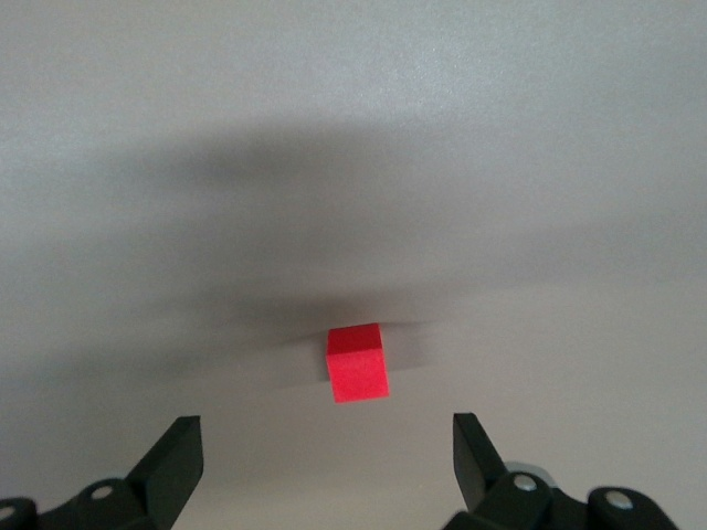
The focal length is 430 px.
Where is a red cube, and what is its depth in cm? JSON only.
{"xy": [357, 360], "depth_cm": 26.0}
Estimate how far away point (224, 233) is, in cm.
26.8
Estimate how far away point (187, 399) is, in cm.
30.6
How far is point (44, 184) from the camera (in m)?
0.26
